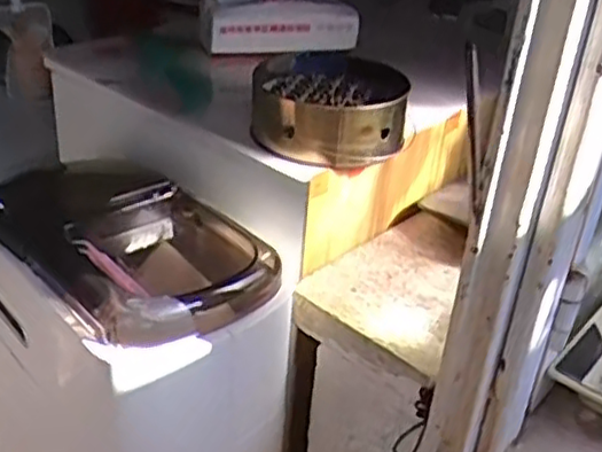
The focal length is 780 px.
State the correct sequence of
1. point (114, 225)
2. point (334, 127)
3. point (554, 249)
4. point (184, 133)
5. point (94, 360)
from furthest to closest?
1. point (114, 225)
2. point (184, 133)
3. point (334, 127)
4. point (94, 360)
5. point (554, 249)

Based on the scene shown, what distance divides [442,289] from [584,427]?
179mm

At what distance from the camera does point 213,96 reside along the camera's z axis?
0.89 metres

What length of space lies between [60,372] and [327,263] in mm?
255

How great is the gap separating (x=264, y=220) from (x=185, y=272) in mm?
84

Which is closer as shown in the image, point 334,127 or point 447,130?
point 334,127

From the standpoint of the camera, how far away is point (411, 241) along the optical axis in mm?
768

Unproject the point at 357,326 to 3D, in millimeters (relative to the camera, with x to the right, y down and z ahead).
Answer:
(47, 84, 651)

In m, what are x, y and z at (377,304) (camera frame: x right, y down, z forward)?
(0.068, 0.069, 0.684)

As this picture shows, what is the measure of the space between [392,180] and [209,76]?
251 mm

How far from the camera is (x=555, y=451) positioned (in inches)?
21.43

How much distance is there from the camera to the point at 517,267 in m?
0.45

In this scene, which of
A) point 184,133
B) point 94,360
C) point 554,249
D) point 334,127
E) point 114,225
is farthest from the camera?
point 114,225

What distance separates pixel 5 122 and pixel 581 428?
1159 millimetres

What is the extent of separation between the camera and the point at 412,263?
74.2 cm

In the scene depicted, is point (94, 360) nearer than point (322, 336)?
Yes

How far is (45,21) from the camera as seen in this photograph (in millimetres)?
1266

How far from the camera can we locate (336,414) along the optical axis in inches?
27.39

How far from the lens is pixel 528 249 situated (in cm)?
44.7

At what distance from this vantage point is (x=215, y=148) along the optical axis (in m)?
0.71

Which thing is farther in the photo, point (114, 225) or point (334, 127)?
point (114, 225)

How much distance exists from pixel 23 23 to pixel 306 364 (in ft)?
2.77

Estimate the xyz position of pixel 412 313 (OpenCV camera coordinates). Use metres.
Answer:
(0.097, 0.077, 0.678)
